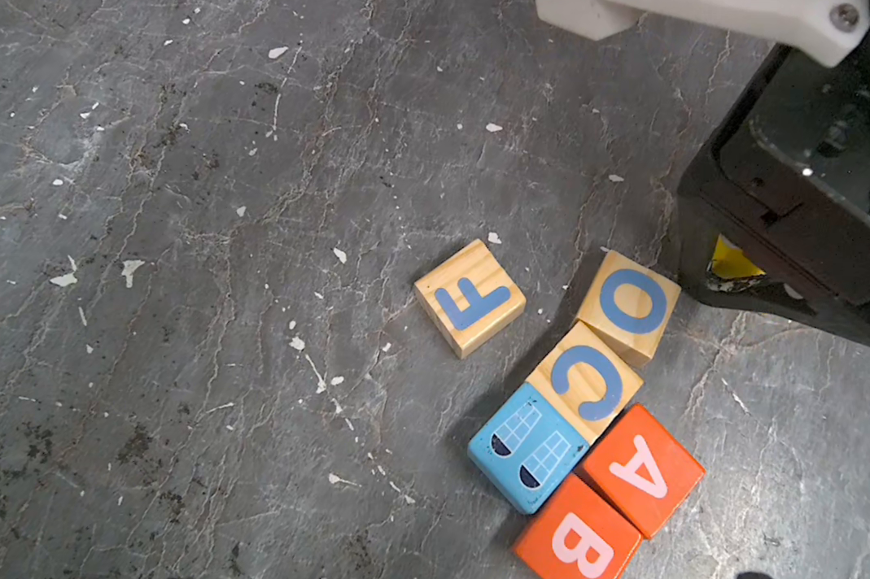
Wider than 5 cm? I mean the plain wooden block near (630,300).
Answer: No.
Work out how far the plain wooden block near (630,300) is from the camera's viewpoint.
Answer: Roughly 19.9 cm from the viewpoint.
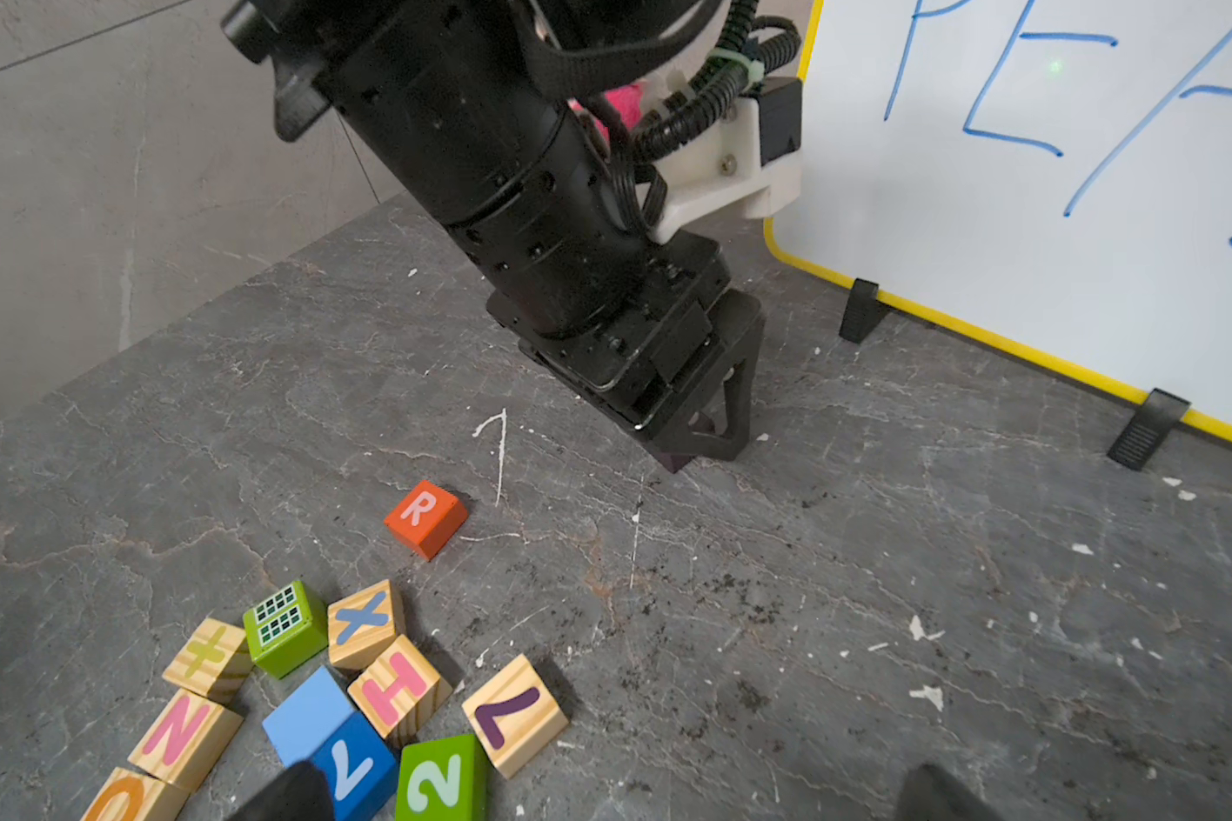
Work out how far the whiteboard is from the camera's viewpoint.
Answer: Roughly 23.0 cm from the viewpoint.
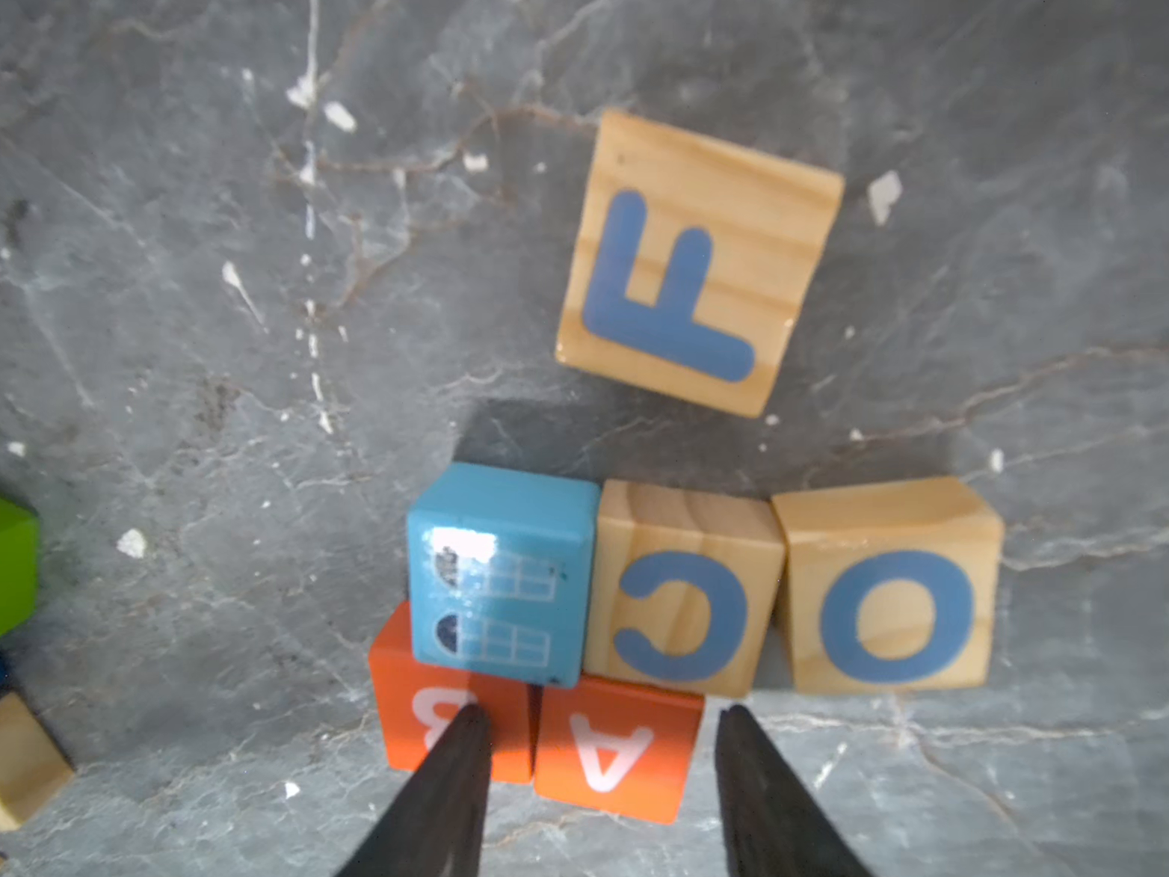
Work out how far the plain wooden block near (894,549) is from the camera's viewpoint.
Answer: Roughly 7.5 cm from the viewpoint.
